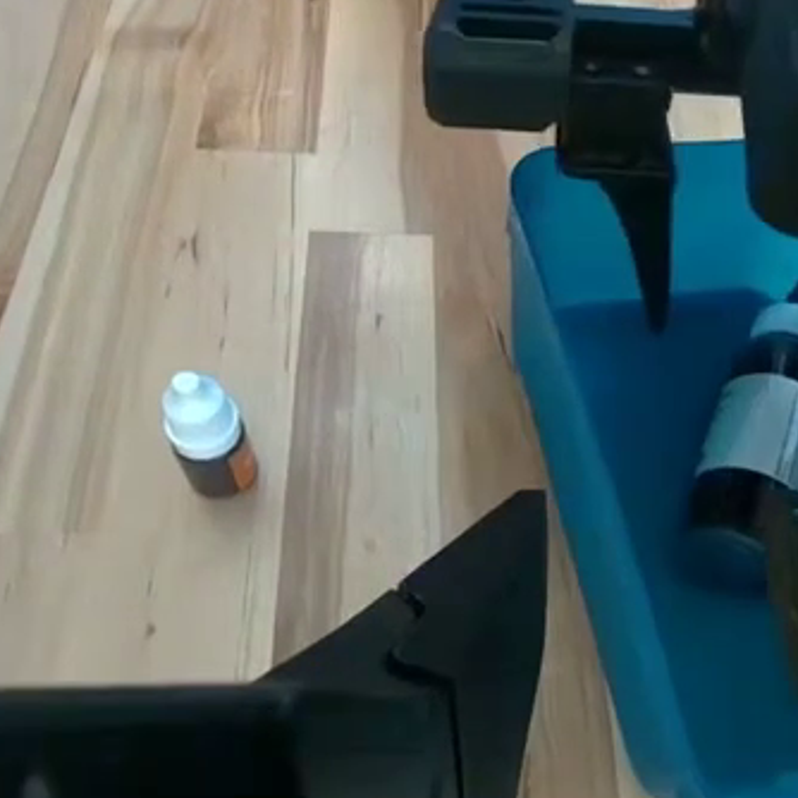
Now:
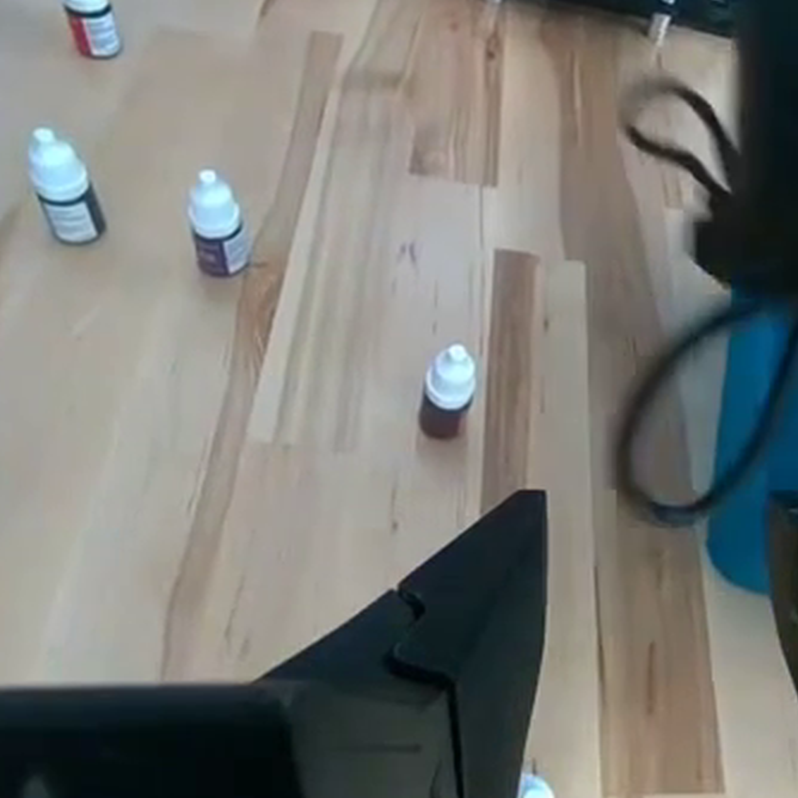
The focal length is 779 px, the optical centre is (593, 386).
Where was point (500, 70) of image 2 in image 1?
[326, 11]
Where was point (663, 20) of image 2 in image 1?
out of view
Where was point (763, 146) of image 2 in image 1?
moved
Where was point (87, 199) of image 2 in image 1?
out of view
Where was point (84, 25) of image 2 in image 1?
out of view
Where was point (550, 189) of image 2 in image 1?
[388, 149]
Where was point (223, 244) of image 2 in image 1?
out of view
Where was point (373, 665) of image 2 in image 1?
on the gripper
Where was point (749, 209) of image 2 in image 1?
moved
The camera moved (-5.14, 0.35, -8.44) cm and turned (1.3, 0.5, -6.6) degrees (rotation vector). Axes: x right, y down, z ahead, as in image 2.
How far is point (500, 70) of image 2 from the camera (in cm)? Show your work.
In image 1: (326, 11)
Lens distortion: small
Corrected for the turn = (326, 11) rotated by (-1.3, -0.5, 6.6) degrees = (365, 3)
Parallax in x = 365 - 500 = -135 px
Pixels from centre = 365 - 593 = -228 px
Depth = (focal length * move right - pixels from centre * move ahead) / parallax = (779 * (-5.14) - (-228) * (-8.44)) / (-135) = (-4004.06 - 1924.32) / (-135) = -5928.38 / (-135) = 43.9 cm
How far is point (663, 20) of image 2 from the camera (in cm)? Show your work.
In image 1: out of view, so can't triangulate
Depth ~ 48.1 cm
